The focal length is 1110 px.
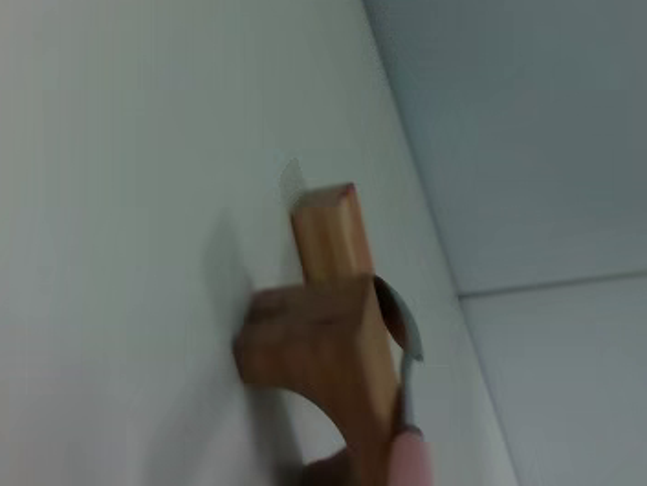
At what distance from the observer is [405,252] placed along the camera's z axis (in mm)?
532

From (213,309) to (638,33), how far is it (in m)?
0.382

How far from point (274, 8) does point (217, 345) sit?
150mm

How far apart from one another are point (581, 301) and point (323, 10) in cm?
33.6

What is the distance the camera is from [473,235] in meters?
0.666

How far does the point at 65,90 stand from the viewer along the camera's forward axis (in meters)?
0.183

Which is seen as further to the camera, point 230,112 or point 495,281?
point 495,281

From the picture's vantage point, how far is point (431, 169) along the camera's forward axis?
0.628m

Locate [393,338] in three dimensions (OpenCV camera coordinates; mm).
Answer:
(18, 25, 302)

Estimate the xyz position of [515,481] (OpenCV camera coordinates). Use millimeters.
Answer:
(141, 176, 859)

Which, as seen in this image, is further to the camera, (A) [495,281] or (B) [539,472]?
(B) [539,472]

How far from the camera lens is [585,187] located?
632 mm

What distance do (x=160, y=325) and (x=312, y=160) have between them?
6.53 inches

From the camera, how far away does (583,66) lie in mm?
572

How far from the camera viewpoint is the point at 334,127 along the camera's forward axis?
1.353ft

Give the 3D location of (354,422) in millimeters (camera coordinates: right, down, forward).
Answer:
(7, 39, 244)

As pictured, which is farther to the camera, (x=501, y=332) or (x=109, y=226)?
(x=501, y=332)

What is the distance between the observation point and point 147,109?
220mm

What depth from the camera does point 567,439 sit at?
2.681ft

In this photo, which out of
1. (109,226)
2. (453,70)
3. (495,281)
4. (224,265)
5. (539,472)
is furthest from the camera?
(539,472)

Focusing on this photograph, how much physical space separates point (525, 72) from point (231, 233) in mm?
349

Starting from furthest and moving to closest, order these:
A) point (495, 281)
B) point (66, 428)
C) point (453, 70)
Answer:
point (495, 281)
point (453, 70)
point (66, 428)

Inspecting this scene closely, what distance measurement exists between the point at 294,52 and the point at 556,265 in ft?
1.165
